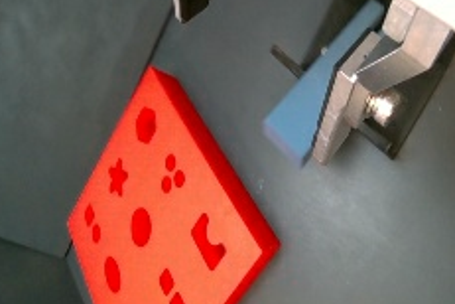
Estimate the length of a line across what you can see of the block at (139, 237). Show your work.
Real size ~ 24.9 cm
Edge pixels: (82, 274), (237, 176)
Size in pixels = sqrt((237 - 82)**2 + (274 - 176)**2) = 183 px
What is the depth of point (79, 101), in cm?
46.7
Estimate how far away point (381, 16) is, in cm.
29.3
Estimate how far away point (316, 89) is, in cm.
25.7
